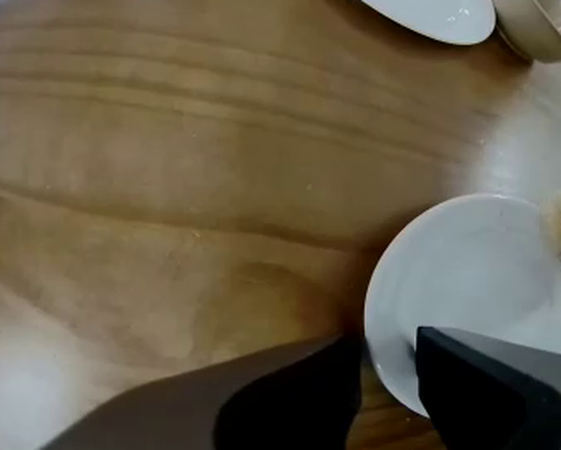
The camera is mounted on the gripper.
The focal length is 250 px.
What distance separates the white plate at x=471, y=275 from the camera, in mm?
99

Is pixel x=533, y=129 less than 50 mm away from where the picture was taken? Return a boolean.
false

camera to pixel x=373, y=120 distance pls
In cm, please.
11.2

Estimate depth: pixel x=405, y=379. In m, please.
0.093

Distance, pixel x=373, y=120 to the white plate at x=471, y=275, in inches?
3.7

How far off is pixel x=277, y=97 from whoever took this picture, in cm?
11.1

